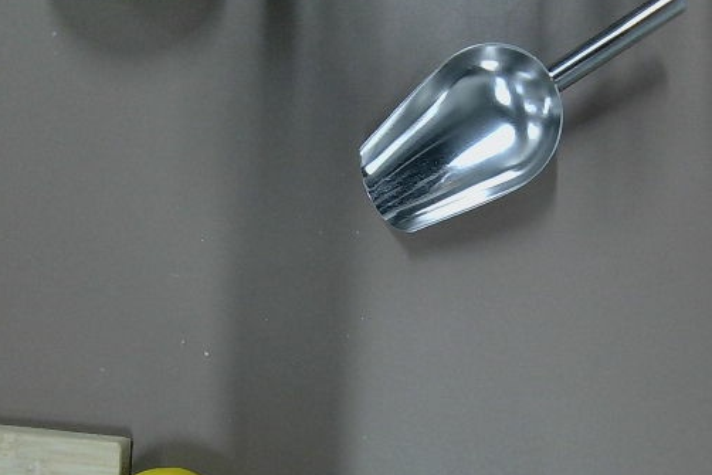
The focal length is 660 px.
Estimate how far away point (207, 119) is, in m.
0.481
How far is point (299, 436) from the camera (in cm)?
48.3
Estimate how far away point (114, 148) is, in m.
0.485
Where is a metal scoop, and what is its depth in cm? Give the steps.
Position in the image: (468, 135)
Opposite edges: (480, 44), (561, 137)
Apparent size = sqrt((561 - 480)^2 + (137 - 44)^2) = 123 px
True size ≈ 8.2 cm
Distance from the camera = focal length * true size / apparent size = 660 * 8.2 / 123 = 44.0 cm
